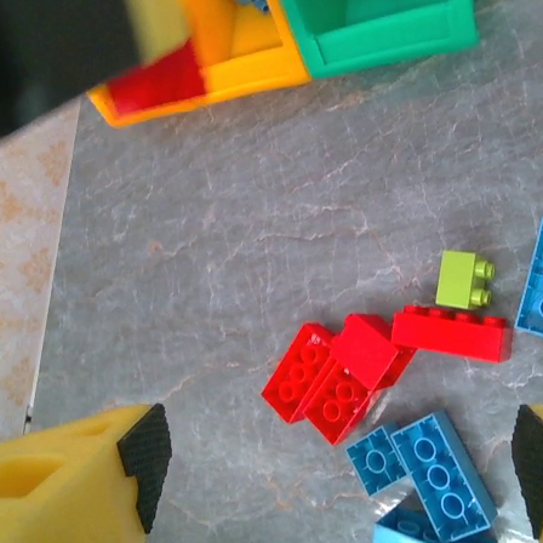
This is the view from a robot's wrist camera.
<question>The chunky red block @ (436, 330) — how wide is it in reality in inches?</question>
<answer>0.9 inches</answer>
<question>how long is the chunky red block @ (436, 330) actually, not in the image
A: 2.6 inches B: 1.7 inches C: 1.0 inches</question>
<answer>A</answer>
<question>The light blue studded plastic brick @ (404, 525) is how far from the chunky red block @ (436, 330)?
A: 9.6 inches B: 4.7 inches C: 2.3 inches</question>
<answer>B</answer>
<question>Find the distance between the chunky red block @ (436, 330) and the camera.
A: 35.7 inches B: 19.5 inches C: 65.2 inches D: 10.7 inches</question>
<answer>D</answer>
